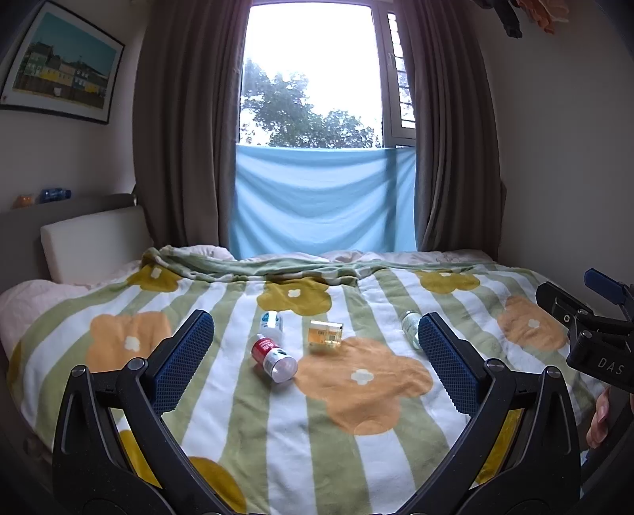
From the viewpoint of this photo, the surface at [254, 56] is 1.17 metres away.
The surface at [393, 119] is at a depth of 1.29 metres.
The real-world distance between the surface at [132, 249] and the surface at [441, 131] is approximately 1.68 metres.
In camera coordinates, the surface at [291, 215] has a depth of 1.36 metres.
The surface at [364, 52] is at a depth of 1.20 metres.
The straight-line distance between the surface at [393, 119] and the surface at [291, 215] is 0.85 metres.
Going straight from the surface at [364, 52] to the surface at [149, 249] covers 1.63 metres.
